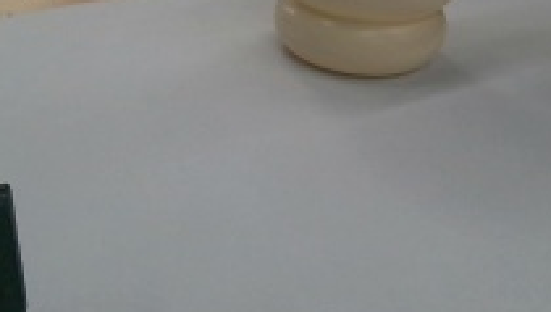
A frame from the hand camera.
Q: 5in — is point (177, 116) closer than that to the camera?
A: nope
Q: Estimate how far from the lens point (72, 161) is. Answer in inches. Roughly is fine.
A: 10
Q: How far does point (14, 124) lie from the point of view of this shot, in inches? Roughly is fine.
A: 11
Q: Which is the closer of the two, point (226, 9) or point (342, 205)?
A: point (342, 205)
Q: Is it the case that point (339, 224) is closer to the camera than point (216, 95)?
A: yep
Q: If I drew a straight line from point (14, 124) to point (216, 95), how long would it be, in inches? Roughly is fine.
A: 4
